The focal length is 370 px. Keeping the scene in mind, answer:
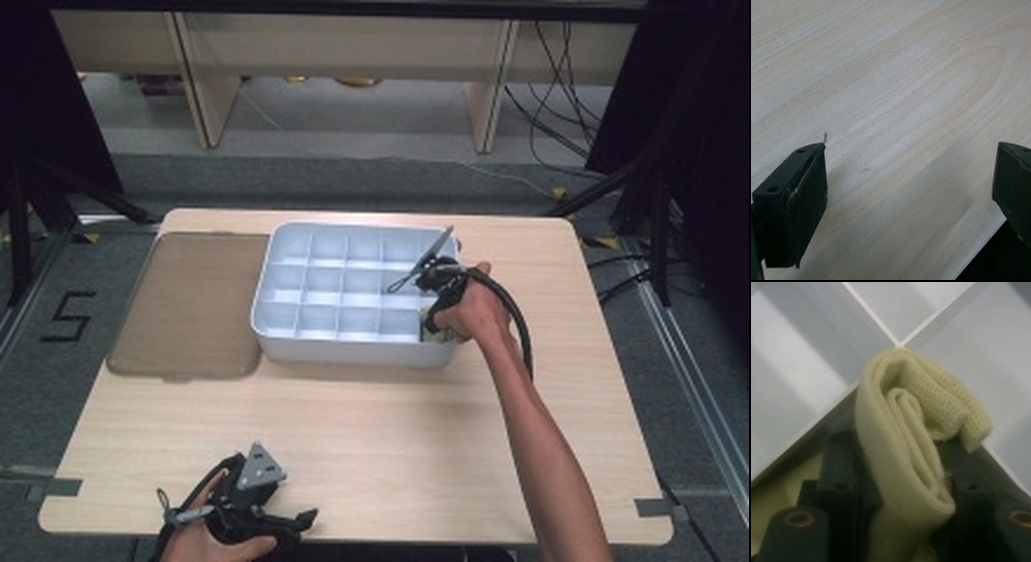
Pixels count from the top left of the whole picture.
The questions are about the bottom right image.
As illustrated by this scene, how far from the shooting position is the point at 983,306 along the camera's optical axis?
0.522 feet

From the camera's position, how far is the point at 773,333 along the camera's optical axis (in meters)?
0.149

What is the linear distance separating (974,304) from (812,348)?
7.0 centimetres

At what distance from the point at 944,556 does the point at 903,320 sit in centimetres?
10.4

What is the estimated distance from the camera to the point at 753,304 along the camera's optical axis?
0.487ft

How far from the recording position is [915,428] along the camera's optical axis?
3.49 inches

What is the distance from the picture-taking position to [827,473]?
0.081 meters

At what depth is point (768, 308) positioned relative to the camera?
149 millimetres

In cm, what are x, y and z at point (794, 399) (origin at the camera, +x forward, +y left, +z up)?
(15.0, 4.1, 0.9)

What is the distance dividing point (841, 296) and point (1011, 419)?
0.090 m

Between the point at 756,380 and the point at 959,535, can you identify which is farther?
the point at 756,380

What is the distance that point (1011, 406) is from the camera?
0.523ft

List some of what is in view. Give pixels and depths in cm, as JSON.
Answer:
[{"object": "rolled pale yellow cloth", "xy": [911, 428], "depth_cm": 8.9}]

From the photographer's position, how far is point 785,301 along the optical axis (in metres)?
0.149

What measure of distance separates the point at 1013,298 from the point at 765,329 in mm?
104

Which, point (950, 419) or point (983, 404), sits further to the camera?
point (983, 404)

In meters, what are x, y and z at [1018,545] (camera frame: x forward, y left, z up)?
(0.065, -0.022, -0.022)
